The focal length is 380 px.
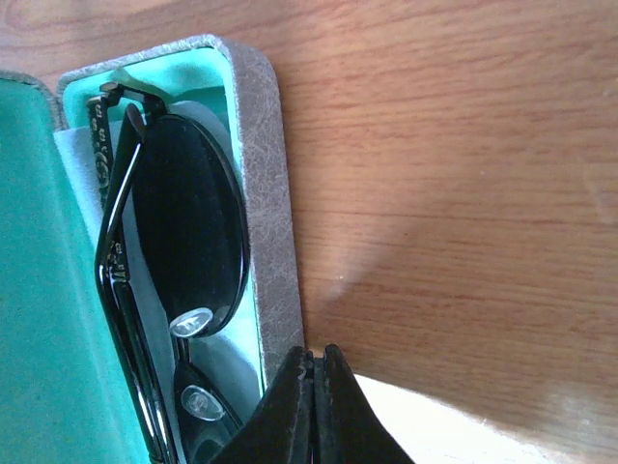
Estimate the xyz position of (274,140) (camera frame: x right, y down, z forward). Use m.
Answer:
(-0.008, -0.020, 0.084)

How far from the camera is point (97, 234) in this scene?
10.3 centimetres

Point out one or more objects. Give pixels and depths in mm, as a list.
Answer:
- lid [29,290]: 92 mm
- sunglasses [189,222]: 91 mm
- desk [454,193]: 72 mm

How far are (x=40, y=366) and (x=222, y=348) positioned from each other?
0.045 meters

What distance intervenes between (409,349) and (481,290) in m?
0.022

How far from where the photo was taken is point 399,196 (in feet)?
0.257

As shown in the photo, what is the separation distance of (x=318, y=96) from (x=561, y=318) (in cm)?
6.5

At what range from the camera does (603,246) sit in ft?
0.203

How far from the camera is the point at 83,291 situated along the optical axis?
0.104 m

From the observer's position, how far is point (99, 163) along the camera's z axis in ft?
0.307

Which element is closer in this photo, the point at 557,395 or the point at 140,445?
the point at 557,395

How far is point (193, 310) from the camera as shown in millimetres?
96

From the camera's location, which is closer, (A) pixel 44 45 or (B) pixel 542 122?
(B) pixel 542 122

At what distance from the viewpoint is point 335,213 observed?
87 millimetres

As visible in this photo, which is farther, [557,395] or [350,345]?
[350,345]

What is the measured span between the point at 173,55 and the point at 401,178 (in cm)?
5.7

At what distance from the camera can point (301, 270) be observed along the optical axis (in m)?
0.097

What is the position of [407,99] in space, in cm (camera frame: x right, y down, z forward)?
(1.9, -2.5, 7.2)
